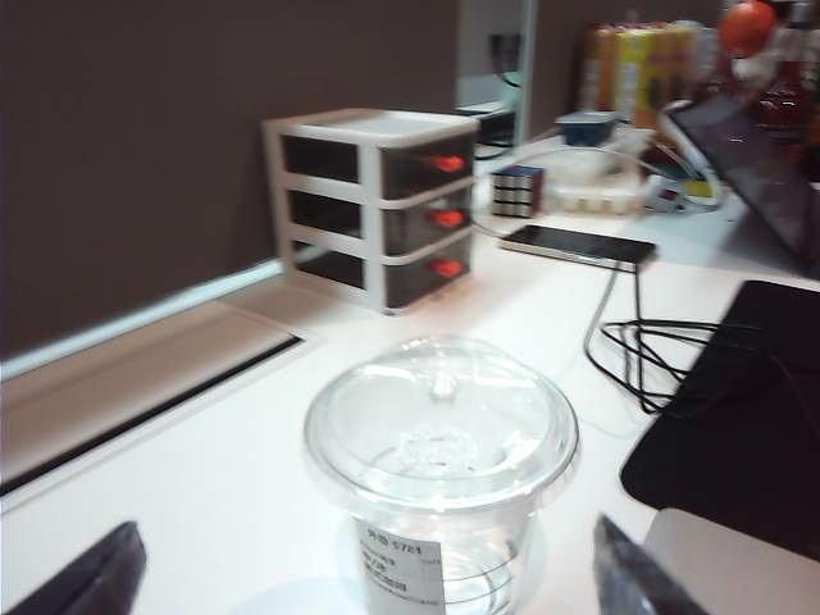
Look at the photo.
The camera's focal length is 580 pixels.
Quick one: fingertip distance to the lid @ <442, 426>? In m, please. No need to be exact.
0.11 m

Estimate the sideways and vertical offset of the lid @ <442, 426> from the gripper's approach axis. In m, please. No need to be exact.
right: 0.02 m / down: 0.05 m

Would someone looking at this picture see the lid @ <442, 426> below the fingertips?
no

